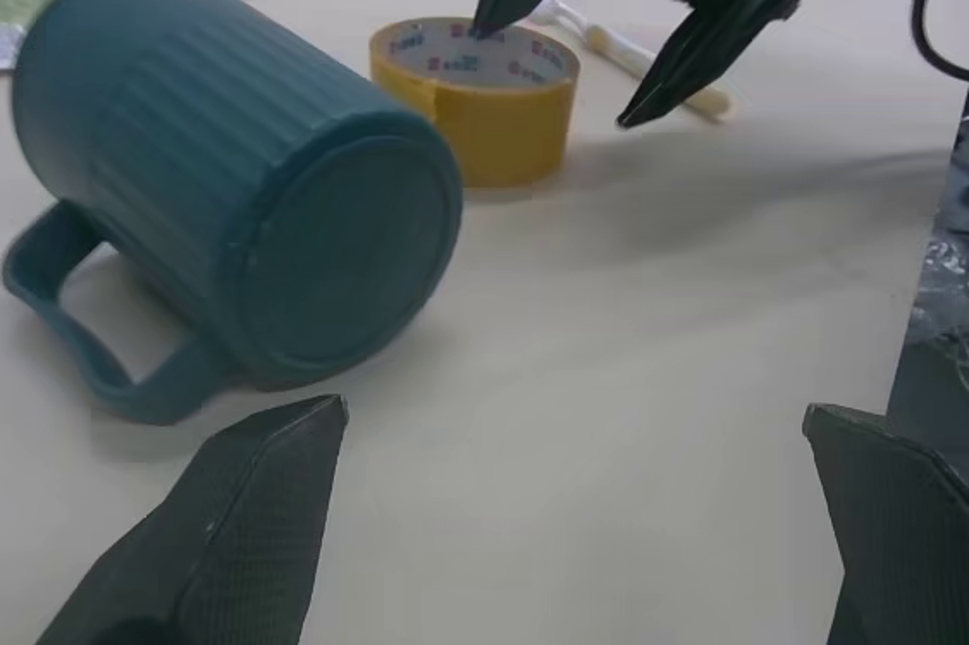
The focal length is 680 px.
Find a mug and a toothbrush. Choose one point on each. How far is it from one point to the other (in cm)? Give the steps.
Mug: at (284, 200), depth ≈ 14.6 cm
Toothbrush: at (606, 43), depth ≈ 39.1 cm
Gap in the image plane ≈ 18.5 cm
Depth gap = 39.1 − 14.6 = 24.5 cm
Total distance = √(gap in the image plane² + depth gap²) = √(18.5² + 24.5²) = 30.7 cm
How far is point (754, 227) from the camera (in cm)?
27.0
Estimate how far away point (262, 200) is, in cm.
14.4
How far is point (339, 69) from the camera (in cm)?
16.6
